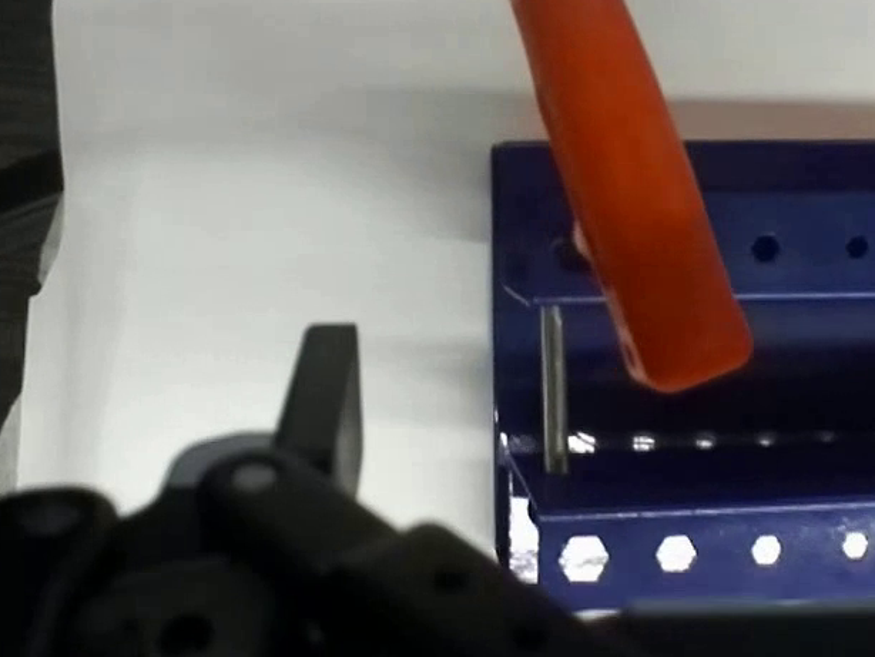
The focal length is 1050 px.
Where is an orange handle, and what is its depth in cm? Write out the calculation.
Position in the image: (616, 146)
Endpoints: (560, 170), (674, 130)
Span in pixels = √((674 − 560)² + (170 − 130)²) = 121 px
Physical span ≈ 2.1 cm
Depth = focal length × physical span ÷ span in pixels = 1050 × 2.1 ÷ 121 = 18.2 cm
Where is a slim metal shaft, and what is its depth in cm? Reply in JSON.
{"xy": [553, 371], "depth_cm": 27.7}
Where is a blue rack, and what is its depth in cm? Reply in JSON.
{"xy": [748, 488], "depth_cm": 27.1}
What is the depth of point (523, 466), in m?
0.28
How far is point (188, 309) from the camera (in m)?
0.31
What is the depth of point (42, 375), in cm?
30.8
